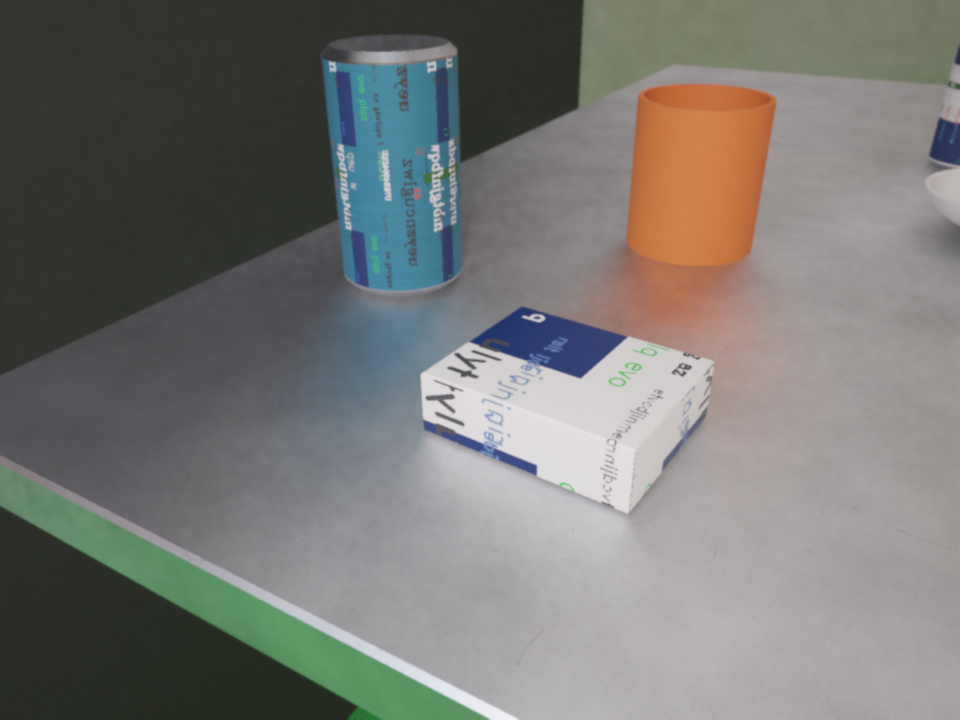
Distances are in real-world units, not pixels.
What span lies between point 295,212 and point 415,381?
395 millimetres

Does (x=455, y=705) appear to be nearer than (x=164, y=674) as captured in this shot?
Yes

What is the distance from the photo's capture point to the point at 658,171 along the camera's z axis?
43.2 centimetres

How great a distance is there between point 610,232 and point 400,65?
7.51 inches

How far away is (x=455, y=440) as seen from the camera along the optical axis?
29.9 centimetres

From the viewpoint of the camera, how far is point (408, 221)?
1.286 ft

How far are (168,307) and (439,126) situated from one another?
0.553 ft

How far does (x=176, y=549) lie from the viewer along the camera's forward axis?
0.252 metres

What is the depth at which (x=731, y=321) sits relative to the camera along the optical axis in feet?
1.267

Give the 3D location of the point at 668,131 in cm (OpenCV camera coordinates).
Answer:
(10.1, -12.2, 41.9)

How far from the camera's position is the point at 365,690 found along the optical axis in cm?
22.7

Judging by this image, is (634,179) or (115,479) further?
(634,179)

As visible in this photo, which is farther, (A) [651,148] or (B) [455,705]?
(A) [651,148]

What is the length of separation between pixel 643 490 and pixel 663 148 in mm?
227

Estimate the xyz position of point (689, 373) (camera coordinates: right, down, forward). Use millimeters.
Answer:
(78, 5, 291)

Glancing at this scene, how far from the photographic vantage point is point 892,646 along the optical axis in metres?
0.215

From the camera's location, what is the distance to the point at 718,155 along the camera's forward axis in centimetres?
41.5
